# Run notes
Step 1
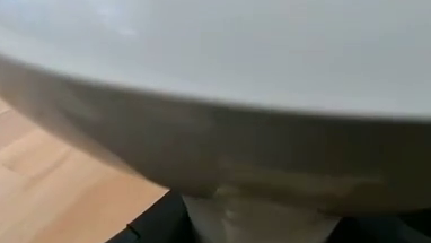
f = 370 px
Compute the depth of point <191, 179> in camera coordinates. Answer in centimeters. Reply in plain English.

That's 5.5 cm.

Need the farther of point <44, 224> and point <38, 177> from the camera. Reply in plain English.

Looks like point <38, 177>.

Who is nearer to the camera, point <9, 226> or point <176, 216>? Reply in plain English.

That's point <176, 216>.

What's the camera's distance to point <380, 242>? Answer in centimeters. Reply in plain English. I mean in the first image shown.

Its depth is about 6.6 cm.

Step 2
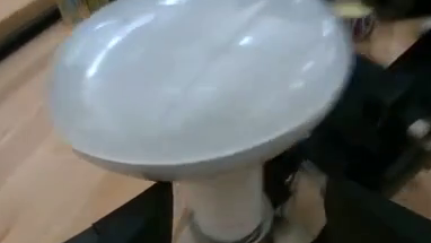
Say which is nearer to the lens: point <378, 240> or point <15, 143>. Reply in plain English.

It looks like point <378, 240> is nearer.

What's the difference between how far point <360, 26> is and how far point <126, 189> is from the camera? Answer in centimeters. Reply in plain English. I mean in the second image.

The gap is 11.2 cm.

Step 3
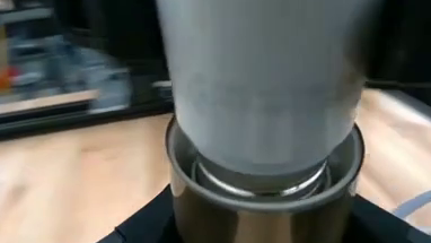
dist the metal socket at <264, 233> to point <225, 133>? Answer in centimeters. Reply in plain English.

roughly 2.0 cm

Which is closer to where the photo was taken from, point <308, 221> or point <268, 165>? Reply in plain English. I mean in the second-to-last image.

It looks like point <268, 165> is nearer.

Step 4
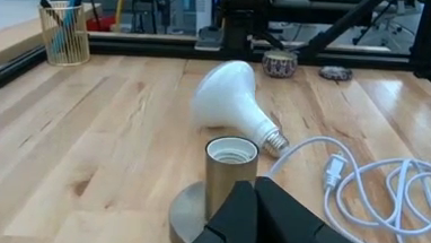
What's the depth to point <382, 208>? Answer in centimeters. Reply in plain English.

Roughly 35.5 cm from the viewpoint.

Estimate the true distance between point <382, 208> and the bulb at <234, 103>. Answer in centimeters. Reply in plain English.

That's roughly 19.7 cm.

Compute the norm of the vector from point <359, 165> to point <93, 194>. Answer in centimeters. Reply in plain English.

They're about 29.7 cm apart.

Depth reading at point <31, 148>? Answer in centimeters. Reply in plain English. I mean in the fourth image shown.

It's roughly 43.2 cm from the lens.

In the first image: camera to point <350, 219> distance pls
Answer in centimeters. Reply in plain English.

The depth is 7.7 cm.

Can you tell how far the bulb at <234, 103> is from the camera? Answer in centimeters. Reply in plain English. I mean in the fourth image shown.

43.9 cm.

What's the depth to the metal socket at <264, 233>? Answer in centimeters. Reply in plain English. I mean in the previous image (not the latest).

Somewhere near 6.5 cm.

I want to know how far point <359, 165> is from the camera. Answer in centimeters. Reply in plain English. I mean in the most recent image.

Around 42.4 cm.

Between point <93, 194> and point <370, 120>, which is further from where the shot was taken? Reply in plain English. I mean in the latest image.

That would be point <370, 120>.

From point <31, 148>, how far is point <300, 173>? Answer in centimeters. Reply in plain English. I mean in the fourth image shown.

Around 31.4 cm, point to point.

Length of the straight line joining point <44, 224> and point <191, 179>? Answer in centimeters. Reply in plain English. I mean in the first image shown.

They're about 21.1 cm apart.

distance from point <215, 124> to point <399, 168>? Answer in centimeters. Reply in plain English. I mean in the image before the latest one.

My estimate is 37.7 cm.

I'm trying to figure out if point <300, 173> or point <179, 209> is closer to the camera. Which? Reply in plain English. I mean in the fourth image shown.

Should be point <179, 209>.

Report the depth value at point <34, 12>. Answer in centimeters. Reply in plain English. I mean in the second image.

64.6 cm or so.

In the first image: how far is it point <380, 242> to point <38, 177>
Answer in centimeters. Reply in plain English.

Looks like 25.8 cm.

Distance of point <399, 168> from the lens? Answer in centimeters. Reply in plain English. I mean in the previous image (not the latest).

Roughly 38.0 cm from the viewpoint.

